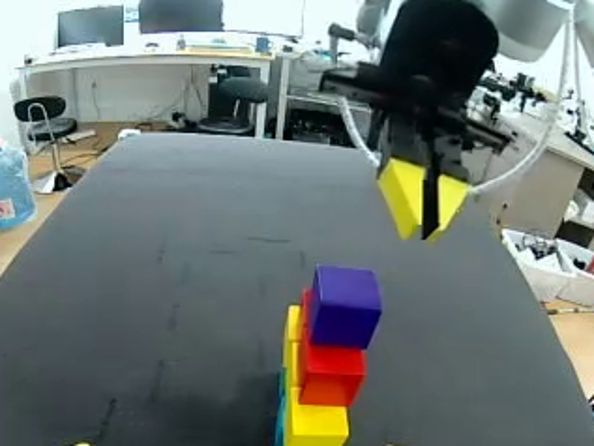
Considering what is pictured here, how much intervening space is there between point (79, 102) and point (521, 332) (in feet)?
12.096

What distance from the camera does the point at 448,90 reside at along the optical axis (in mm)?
249

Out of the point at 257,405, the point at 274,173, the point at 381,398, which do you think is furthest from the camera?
the point at 274,173

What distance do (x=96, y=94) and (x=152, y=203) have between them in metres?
3.198

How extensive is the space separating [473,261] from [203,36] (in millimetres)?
2813

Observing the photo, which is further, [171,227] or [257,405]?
[171,227]

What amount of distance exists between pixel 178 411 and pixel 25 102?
2108 millimetres

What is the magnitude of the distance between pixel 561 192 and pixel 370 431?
210.6 cm

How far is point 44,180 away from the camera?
2.121 meters

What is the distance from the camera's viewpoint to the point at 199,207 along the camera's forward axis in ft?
1.753

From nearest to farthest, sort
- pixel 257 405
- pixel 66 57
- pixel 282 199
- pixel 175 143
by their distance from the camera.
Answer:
pixel 257 405
pixel 282 199
pixel 175 143
pixel 66 57

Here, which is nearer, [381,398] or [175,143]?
[381,398]

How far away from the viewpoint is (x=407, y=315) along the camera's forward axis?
1.337 ft

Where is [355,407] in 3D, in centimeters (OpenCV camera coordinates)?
(5.2, 14.9, 29.8)

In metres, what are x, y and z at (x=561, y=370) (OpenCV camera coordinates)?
(0.324, 0.149, 0.371)

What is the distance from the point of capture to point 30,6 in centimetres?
221.7

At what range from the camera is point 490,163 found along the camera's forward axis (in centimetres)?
212.7

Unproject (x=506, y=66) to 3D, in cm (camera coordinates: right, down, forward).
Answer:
(135.3, -106.0, 213.9)

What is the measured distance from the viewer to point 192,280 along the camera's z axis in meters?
0.402

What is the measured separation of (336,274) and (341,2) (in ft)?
10.286

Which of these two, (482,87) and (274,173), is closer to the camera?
(274,173)

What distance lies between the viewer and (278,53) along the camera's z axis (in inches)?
96.05

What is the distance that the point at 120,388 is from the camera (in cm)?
27.3
